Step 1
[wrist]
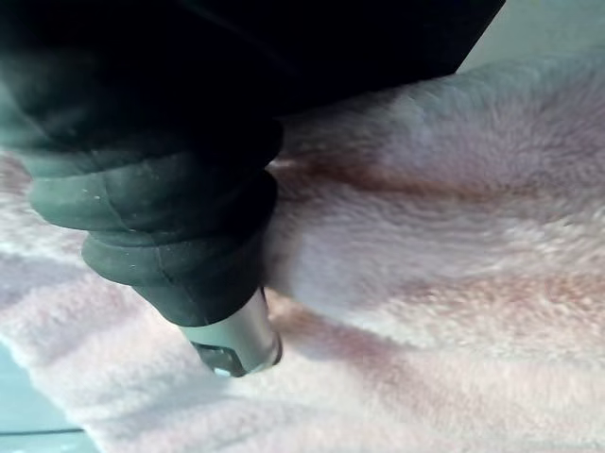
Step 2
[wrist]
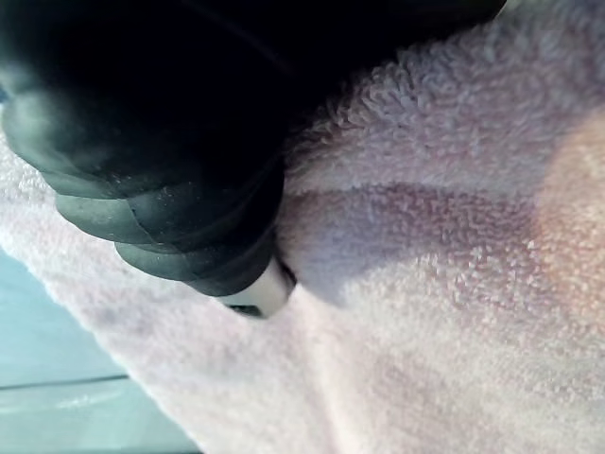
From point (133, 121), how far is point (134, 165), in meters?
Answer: 0.008m.
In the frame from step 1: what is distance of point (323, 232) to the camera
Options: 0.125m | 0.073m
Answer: 0.073m
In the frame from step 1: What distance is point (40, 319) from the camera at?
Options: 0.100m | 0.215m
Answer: 0.100m
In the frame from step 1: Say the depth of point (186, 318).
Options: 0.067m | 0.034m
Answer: 0.067m
